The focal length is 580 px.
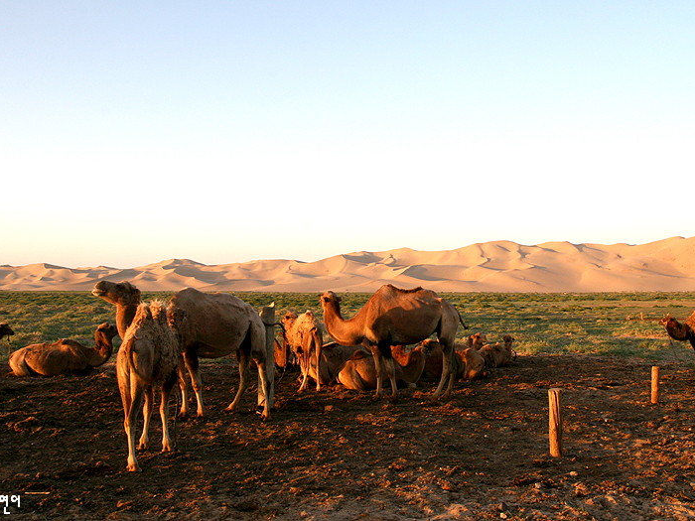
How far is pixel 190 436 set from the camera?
8.60m

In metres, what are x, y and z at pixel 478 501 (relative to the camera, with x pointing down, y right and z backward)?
(2.56, 1.38, -6.11)

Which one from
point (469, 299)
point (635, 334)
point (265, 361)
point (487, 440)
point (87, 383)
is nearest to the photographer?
point (487, 440)

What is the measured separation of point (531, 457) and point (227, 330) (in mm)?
5048

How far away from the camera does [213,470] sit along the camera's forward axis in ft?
23.3

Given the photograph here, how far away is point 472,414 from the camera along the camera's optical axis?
10.00m

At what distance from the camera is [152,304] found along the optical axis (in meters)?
7.66

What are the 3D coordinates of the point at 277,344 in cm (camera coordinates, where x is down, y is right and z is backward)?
(216, -179, -1479)

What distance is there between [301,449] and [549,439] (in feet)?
11.2

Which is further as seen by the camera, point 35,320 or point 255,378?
point 35,320

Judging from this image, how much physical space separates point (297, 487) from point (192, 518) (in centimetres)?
124

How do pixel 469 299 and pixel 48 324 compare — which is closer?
pixel 48 324

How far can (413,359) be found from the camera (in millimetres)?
12768

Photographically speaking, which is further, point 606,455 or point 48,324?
point 48,324

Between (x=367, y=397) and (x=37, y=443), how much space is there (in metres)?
5.82

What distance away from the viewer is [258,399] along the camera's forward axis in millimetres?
10420

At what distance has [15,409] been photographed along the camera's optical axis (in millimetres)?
10041

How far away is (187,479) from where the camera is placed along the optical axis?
6777mm

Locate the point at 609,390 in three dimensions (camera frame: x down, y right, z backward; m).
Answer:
(2.68, 5.38, -11.84)

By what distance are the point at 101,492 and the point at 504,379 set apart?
933cm

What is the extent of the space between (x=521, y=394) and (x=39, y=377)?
10.5 meters

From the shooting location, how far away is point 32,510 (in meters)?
5.95

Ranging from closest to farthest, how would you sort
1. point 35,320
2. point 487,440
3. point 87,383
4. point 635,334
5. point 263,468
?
point 263,468, point 487,440, point 87,383, point 635,334, point 35,320
